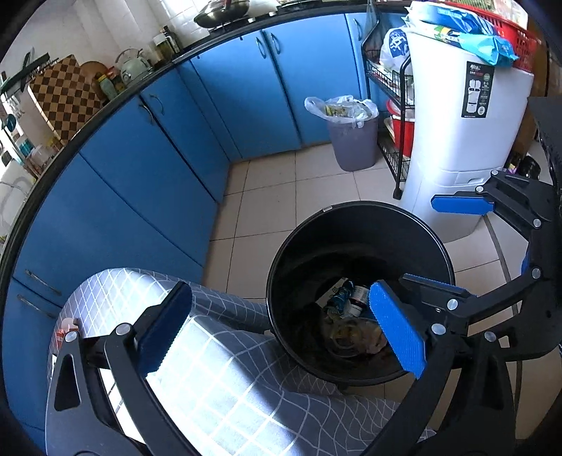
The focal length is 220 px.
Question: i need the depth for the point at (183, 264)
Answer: 793 mm

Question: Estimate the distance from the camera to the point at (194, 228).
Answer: 894 mm

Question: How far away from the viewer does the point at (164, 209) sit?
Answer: 724 mm

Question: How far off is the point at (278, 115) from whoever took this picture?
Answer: 1029 mm

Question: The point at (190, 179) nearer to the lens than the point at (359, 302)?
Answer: no

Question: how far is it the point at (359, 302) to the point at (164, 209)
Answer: 706 mm

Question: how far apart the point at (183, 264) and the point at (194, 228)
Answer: 176 mm

